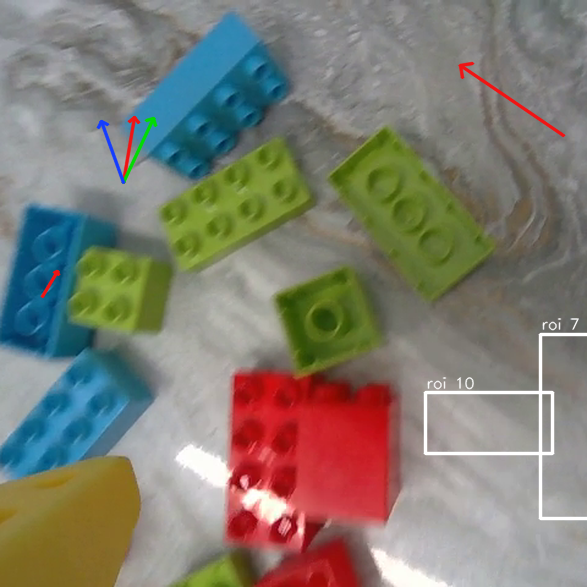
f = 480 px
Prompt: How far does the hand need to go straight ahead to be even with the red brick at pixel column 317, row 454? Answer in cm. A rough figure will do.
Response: 5 cm

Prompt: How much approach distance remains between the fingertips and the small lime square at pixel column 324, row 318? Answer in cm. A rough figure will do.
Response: 9 cm

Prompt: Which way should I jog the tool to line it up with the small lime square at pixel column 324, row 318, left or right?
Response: left

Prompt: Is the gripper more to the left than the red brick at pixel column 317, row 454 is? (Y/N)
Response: N

